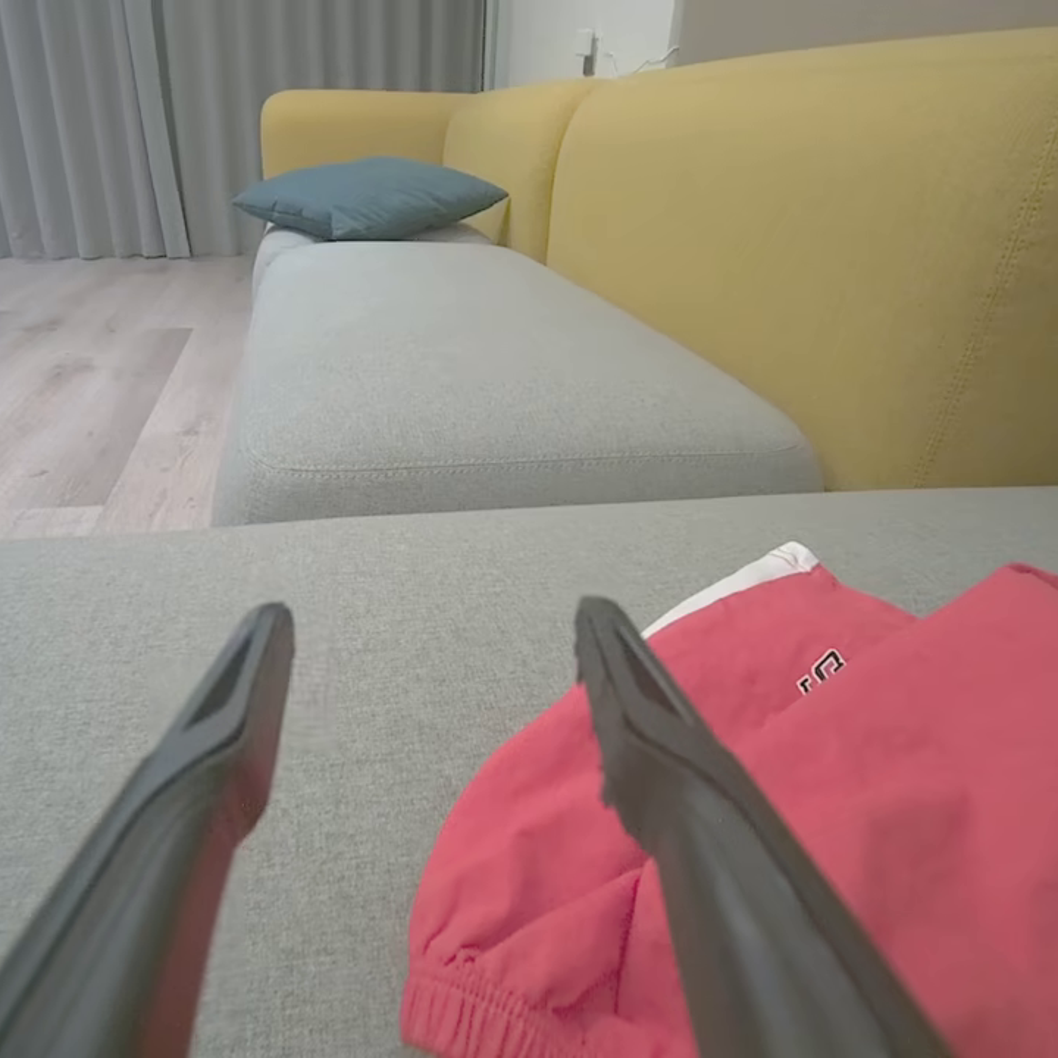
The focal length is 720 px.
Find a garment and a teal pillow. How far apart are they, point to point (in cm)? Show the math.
Garment: pixel (1008, 773), depth ~ 20.8 cm
Teal pillow: pixel (375, 196), depth ~ 155.6 cm
Difference in the image plane ~ 90.9 cm
Depth difference = 155.6 - 20.8 = 134.8 cm
Total distance = sqrt(difference in the image plane**2 + depth difference**2) = sqrt(90.9**2 + 134.8**2) = 162.6 cm
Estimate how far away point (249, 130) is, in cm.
322.7
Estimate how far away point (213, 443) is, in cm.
148.3
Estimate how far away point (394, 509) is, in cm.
59.1
